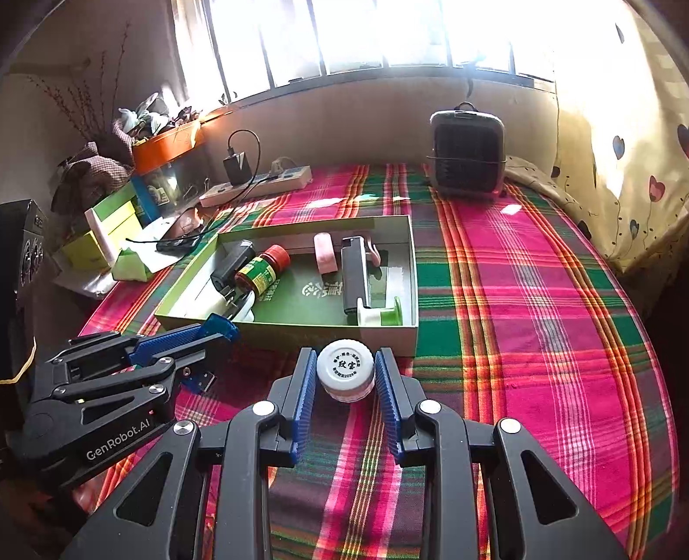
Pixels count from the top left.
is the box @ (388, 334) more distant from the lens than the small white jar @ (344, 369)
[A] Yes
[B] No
A

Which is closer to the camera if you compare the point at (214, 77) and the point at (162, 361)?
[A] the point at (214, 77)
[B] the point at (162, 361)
B

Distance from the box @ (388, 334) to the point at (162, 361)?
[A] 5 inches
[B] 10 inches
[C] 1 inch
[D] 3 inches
A

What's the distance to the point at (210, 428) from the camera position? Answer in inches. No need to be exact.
3 inches

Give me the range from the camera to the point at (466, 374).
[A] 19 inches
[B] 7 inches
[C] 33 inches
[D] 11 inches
B

